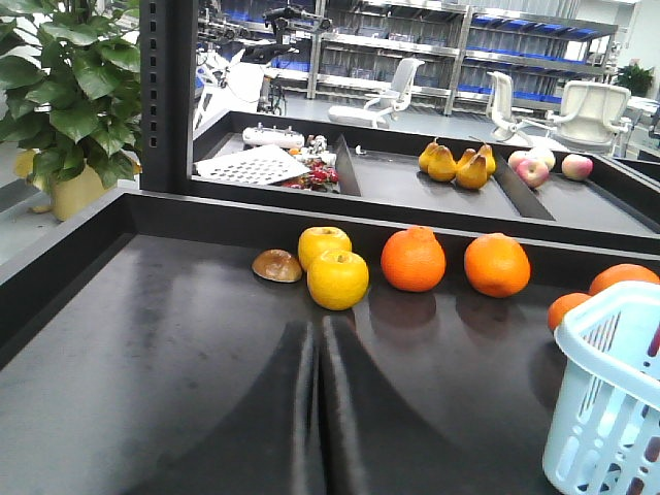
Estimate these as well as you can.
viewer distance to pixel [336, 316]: 0.680m.
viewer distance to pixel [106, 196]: 0.790m.
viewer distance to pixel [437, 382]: 0.579m.
